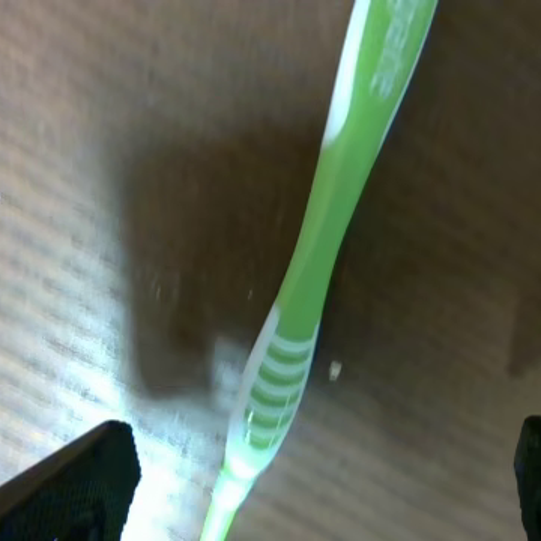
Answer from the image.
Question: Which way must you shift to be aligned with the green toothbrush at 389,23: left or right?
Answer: The green toothbrush at 389,23? right.

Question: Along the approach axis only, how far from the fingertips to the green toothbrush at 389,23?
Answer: About 16 mm, forward only.

